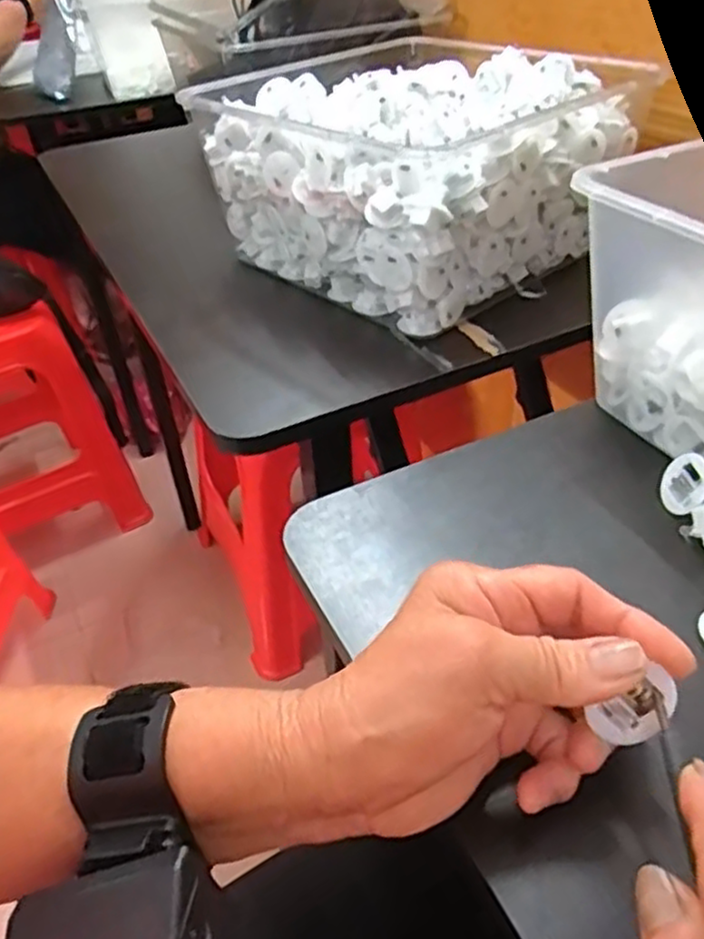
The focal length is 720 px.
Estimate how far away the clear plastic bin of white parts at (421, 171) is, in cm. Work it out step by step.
Endpoints: (211, 178), (664, 76)
True span ≈ 41.5 cm
Span in pixels = √((664 − 211)² + (178 − 76)²) = 464 px
Depth = focal length × true span / span in pixels = 720 × 41.5 / 464 = 64.4 cm
